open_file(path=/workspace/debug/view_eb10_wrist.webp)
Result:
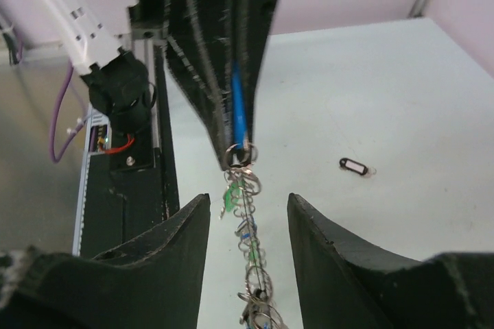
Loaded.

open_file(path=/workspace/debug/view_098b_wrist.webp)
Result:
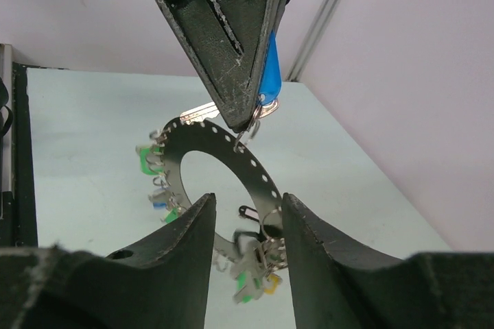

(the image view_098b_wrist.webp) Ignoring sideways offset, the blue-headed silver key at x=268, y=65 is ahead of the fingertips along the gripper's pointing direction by 0.05 metres.
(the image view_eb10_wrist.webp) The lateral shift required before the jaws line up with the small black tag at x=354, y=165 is 0.18 metres to the right.
